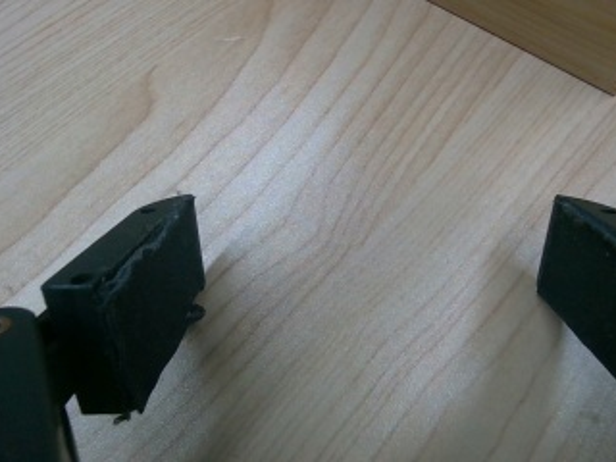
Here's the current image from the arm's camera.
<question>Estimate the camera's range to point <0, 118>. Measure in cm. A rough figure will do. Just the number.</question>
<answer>13</answer>
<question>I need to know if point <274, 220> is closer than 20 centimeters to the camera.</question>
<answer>yes</answer>
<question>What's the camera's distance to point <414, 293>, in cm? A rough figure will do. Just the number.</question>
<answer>10</answer>
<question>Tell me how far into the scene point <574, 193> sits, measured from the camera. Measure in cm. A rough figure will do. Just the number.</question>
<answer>11</answer>
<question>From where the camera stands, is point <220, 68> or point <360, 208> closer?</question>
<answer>point <360, 208></answer>
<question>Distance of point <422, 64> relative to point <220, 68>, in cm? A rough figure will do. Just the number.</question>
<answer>6</answer>
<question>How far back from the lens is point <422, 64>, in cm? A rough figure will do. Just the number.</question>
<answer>13</answer>
